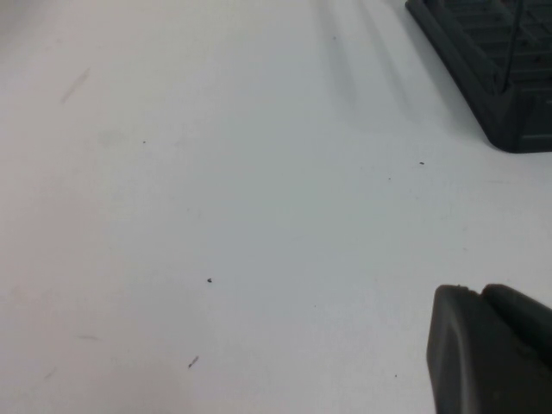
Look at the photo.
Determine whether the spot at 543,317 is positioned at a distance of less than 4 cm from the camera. No.
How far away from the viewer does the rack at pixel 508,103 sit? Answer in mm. About 288 mm.
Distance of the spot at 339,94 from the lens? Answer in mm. About 373 mm.
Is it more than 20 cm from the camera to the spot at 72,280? Yes.
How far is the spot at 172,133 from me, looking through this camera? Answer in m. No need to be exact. About 0.36 m.
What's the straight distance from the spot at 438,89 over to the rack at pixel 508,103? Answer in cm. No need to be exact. About 8 cm.
